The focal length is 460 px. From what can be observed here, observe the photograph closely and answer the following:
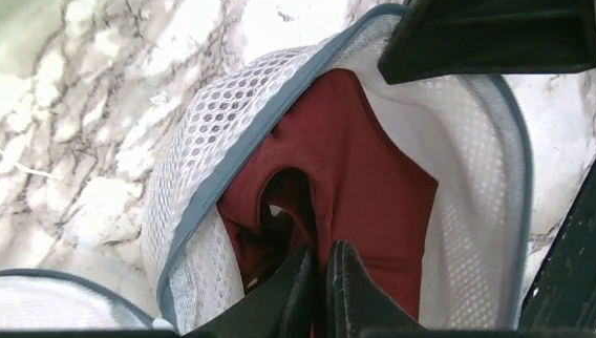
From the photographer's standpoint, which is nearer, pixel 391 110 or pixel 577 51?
pixel 577 51

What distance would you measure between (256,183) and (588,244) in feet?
0.94

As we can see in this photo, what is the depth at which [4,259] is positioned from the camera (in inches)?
10.31

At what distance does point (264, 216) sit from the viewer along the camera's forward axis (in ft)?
0.53

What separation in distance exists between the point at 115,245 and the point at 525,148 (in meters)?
0.22

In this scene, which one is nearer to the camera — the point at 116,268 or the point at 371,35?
the point at 371,35

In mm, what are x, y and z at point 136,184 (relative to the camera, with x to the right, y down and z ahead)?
(-94, 9, 279)

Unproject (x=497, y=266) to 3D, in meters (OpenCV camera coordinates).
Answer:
(0.079, 0.038, 0.171)

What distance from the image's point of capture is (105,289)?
0.27 m

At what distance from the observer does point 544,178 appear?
31.9cm

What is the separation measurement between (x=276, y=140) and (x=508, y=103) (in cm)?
9.2

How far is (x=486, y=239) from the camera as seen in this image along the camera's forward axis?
0.578ft

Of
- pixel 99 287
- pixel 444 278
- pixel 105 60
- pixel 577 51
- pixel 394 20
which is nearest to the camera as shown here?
pixel 577 51

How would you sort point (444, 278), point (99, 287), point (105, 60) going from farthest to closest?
point (105, 60) > point (99, 287) > point (444, 278)

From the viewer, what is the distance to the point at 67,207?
0.892 feet

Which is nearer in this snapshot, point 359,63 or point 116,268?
point 359,63

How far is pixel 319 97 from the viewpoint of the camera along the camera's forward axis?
6.36 inches

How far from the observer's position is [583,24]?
0.13m

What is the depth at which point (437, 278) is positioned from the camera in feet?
0.65

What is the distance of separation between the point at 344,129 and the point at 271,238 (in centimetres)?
4.8

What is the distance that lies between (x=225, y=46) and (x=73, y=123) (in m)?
0.10

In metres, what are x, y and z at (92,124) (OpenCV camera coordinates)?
(-0.120, -0.026, 0.283)

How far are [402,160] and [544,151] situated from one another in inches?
7.65
